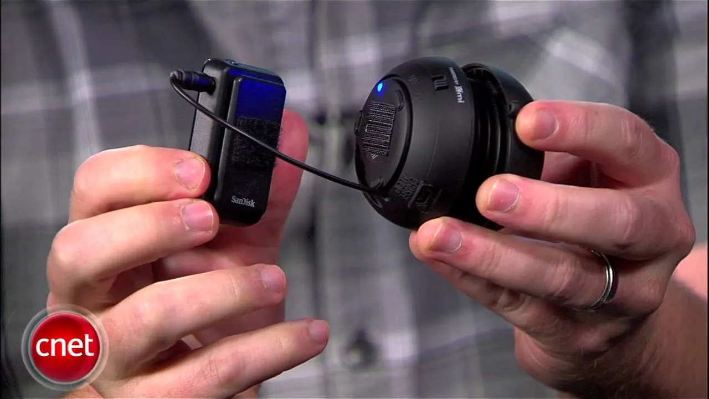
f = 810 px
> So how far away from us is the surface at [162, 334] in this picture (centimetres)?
approx. 26.8cm
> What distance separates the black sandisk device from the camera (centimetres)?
approx. 26.4cm
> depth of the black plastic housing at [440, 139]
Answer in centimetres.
approx. 25.3cm
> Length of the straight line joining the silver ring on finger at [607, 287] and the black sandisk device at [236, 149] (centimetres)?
approx. 13.9cm
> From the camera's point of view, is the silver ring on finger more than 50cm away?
no
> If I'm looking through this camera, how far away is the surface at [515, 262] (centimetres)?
approx. 26.7cm
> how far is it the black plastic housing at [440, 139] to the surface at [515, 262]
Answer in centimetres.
approx. 5.0cm
